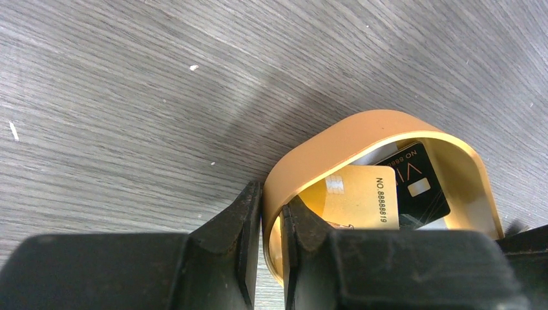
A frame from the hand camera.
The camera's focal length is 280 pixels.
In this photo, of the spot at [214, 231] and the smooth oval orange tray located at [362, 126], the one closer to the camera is the spot at [214, 231].
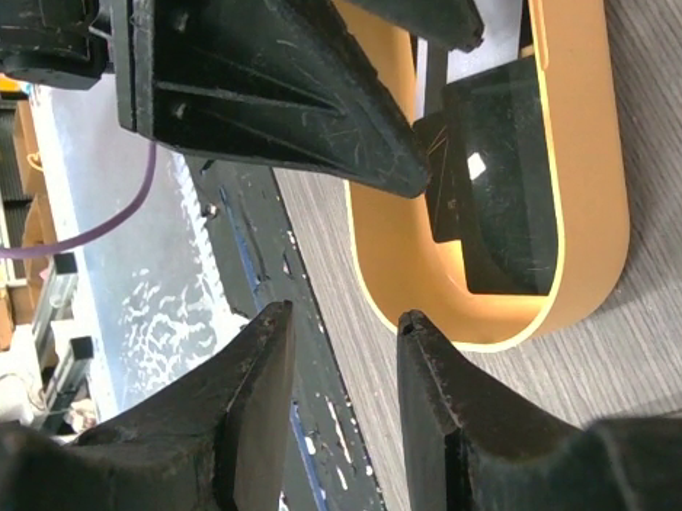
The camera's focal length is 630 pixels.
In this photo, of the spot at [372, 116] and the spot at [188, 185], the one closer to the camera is the spot at [372, 116].
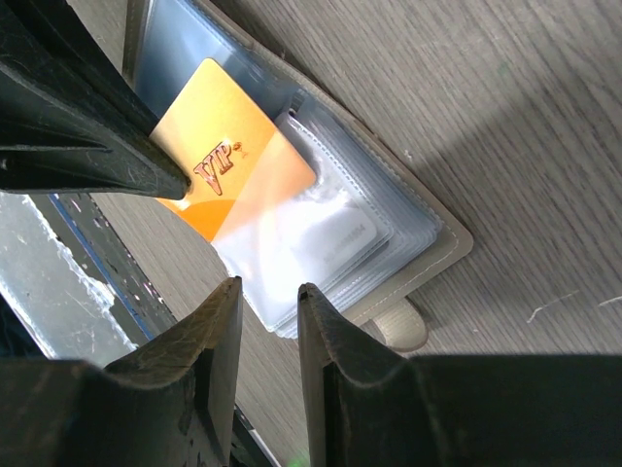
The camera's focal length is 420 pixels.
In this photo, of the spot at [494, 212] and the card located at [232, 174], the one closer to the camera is the spot at [494, 212].
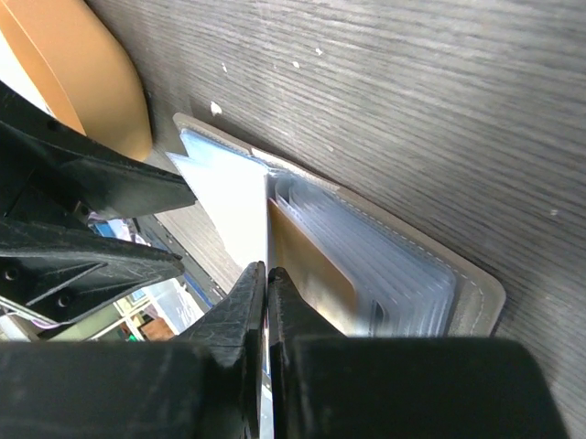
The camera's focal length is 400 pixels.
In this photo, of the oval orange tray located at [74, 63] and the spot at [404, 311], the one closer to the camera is the spot at [404, 311].
